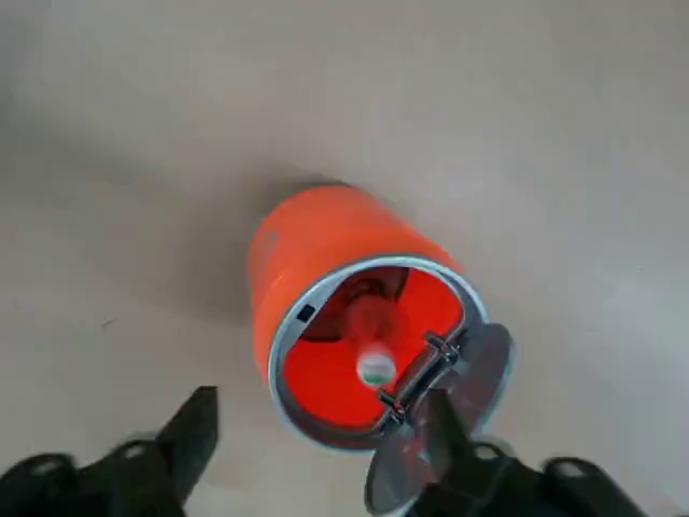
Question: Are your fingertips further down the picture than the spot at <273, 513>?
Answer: no

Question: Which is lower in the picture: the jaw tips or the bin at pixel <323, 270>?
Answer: the jaw tips

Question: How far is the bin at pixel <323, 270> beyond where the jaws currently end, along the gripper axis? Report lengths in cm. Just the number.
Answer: 11.1

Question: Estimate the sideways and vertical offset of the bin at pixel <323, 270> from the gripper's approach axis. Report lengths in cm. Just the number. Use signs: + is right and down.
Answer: [-0.8, -3.3]

